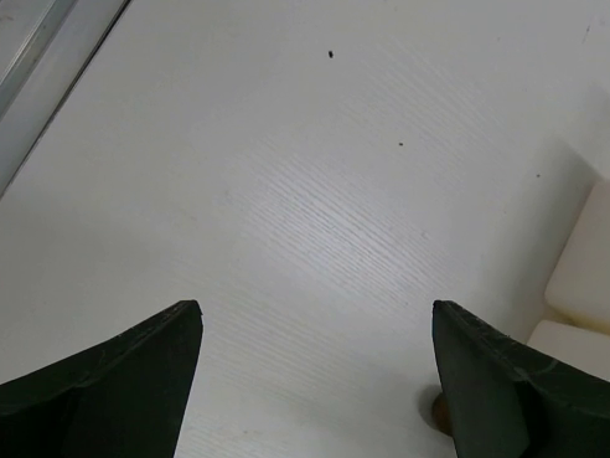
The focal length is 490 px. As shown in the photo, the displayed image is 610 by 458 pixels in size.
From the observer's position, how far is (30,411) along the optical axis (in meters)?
0.069

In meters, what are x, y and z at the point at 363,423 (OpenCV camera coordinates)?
(0.046, 0.151, 0.365)

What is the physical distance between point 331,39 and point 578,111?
9.42 inches

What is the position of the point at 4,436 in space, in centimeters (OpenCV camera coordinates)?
(-3.9, 2.7, 6.3)

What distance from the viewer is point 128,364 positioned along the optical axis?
0.099 m

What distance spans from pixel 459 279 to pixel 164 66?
0.266m

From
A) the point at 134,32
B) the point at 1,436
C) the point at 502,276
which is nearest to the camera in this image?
the point at 1,436

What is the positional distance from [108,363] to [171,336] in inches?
1.15

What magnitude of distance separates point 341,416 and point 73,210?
232 mm

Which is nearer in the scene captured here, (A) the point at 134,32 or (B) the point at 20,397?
(B) the point at 20,397

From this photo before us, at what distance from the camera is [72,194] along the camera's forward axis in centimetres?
28.7

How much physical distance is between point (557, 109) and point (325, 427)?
32.7 cm

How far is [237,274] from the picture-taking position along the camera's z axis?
32.3cm

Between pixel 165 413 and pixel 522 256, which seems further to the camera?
pixel 522 256

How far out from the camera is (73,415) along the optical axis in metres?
0.078

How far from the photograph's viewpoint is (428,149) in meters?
0.368

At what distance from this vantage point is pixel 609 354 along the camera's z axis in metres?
0.330

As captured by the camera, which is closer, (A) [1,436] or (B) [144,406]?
(A) [1,436]

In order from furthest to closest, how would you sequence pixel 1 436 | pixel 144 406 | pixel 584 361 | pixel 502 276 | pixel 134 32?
1. pixel 502 276
2. pixel 584 361
3. pixel 134 32
4. pixel 144 406
5. pixel 1 436

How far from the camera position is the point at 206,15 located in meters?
0.307

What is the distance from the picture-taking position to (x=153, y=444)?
0.362 feet

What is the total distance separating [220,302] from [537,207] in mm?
280

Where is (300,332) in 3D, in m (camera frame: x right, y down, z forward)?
(-0.003, 0.073, 0.342)
